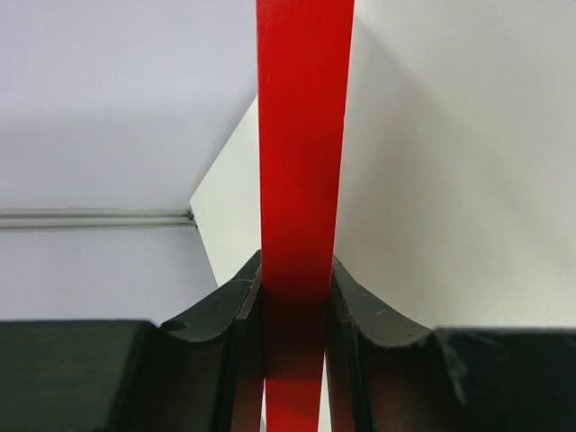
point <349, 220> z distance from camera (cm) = 46
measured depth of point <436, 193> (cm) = 37
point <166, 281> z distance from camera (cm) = 75
